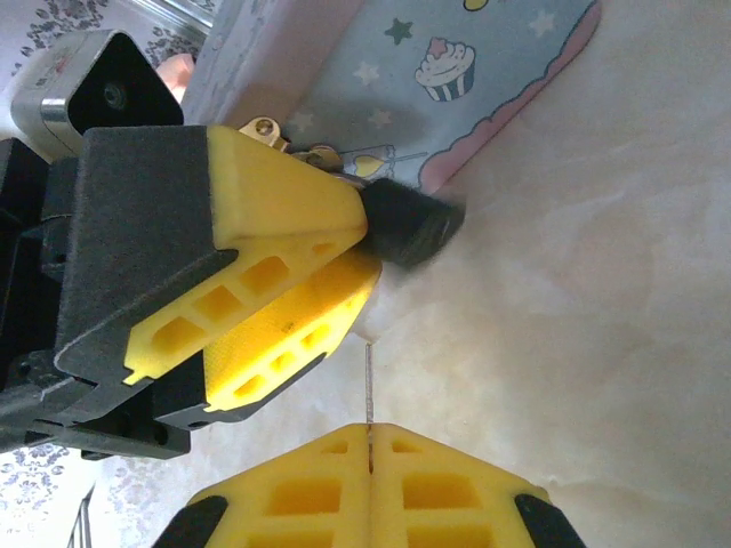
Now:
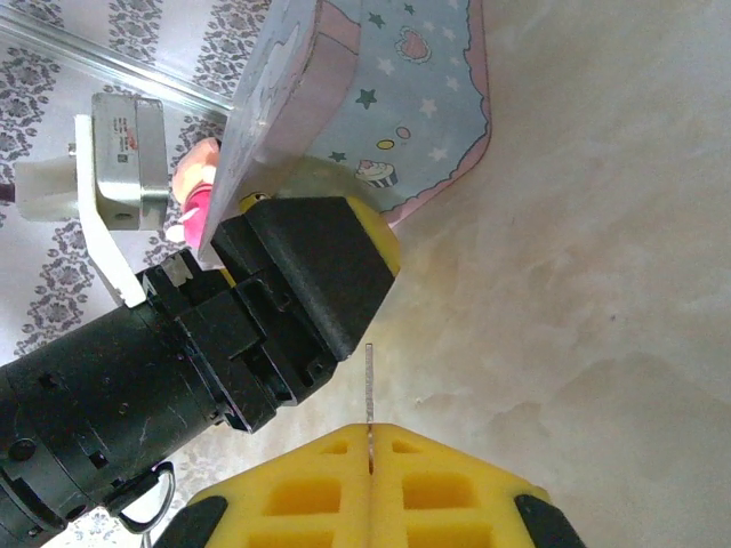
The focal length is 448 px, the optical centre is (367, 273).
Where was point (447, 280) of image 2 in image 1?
[622, 278]
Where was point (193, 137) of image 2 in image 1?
[163, 54]
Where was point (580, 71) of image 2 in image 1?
out of view
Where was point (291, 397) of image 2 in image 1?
moved
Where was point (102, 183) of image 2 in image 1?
moved
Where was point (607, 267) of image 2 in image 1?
out of view
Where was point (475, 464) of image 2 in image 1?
on the gripper
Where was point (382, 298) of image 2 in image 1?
moved
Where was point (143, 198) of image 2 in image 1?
moved
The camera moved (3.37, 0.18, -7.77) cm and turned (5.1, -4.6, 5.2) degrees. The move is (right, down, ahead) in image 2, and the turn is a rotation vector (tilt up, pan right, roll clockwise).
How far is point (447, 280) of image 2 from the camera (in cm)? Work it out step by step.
Same point in image 1: (622, 278)
Lens distortion: small
Corrected for the turn = (622, 278) rotated by (-5.1, 4.6, -5.2) degrees = (674, 293)
Shift in x = 674 - 447 = 227 px
Pixels from centre = 674 - 367 = 307 px
Depth = (focal length * move right - pixels from centre * move ahead) / shift = (448 * 3.37 - 307 * (-7.77)) / 227 = (1509.76 - (-2385.39)) / 227 = 3895.15 / 227 = 17.2 cm
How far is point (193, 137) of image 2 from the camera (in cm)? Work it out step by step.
Same point in image 1: (163, 54)
Lens distortion: small
Corrected for the turn = (163, 54) rotated by (-5.1, 4.6, -5.2) degrees = (196, 124)
Shift in y = 124 - 137 = -13 px
Pixels from centre = 124 - 273 = -149 px
Depth = (focal length * move down - pixels from centre * move ahead) / shift = (448 * 0.18 - (-149) * (-7.77)) / (-13) = (80.64 - 1157.73) / (-13) = -1077.09 / (-13) = 82.9 cm
